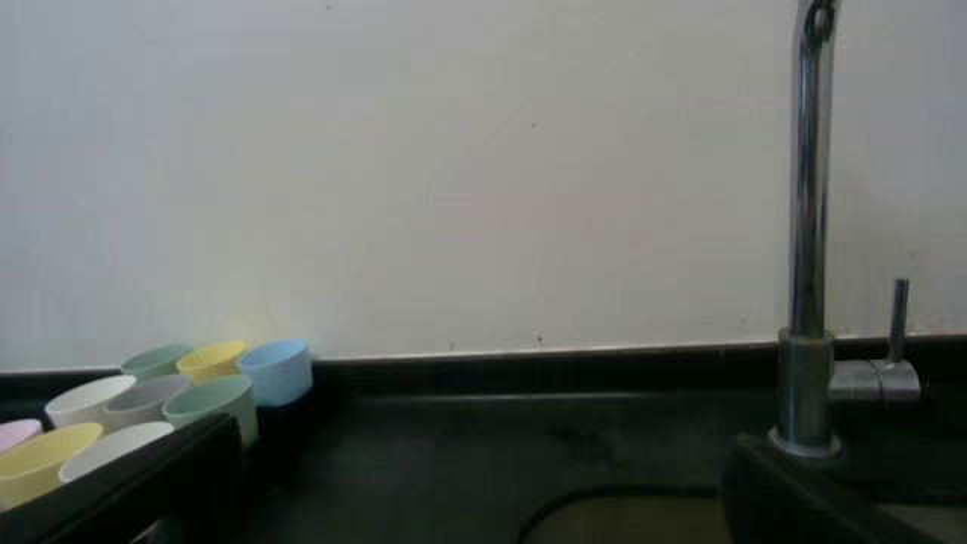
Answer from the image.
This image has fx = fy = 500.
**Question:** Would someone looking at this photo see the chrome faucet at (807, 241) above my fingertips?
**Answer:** Yes.

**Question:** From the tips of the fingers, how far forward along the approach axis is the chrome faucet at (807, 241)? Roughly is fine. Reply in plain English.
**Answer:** Roughly 26 centimeters.

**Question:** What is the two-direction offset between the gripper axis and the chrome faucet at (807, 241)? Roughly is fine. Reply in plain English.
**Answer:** Move the gripper 23 centimeters right and 7 centimeters down.

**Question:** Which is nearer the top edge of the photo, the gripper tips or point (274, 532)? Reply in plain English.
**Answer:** The gripper tips are nearer the top of the photo than point (274, 532).

